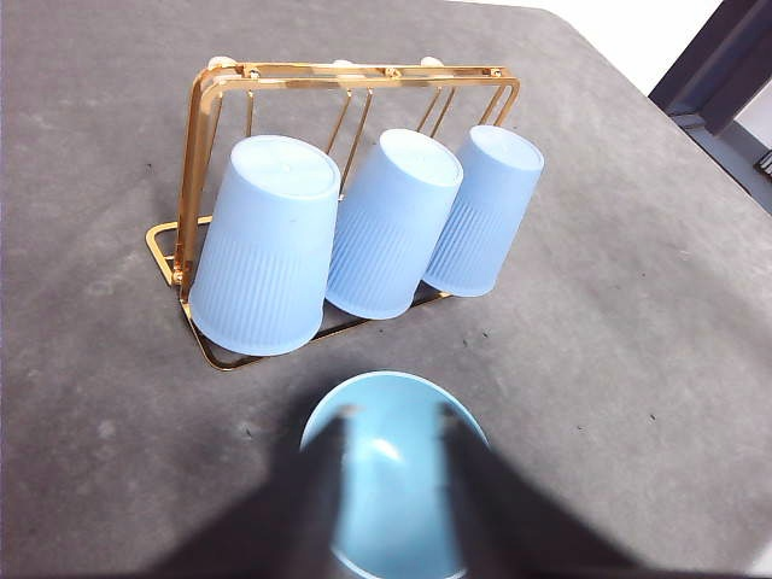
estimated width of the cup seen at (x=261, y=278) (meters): 0.065
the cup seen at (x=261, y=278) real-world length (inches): 4.9
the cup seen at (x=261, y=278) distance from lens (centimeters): 28.5
